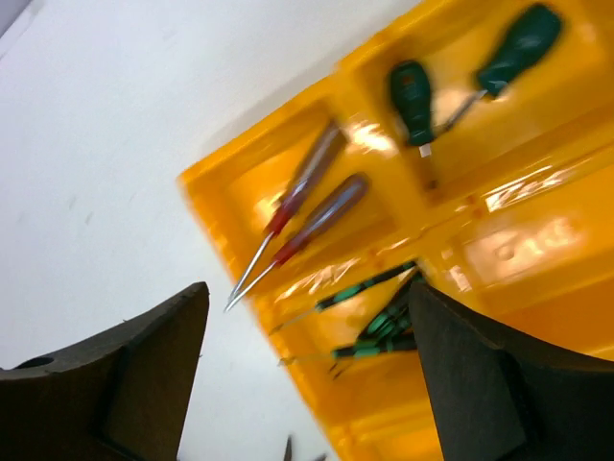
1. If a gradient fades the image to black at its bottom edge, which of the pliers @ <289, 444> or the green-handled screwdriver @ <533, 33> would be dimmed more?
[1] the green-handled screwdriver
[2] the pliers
[2] the pliers
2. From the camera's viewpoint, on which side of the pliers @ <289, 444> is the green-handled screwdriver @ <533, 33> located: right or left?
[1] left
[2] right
[2] right
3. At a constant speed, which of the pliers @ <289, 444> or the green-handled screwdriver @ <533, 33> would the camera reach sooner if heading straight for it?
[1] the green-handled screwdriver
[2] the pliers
[1] the green-handled screwdriver
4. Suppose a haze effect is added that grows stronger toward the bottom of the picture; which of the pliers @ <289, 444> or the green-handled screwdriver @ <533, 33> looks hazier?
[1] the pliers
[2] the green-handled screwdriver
[1] the pliers
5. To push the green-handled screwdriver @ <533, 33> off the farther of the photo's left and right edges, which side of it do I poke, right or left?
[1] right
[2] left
[1] right
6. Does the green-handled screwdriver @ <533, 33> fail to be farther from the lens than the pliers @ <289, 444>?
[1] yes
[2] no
[1] yes
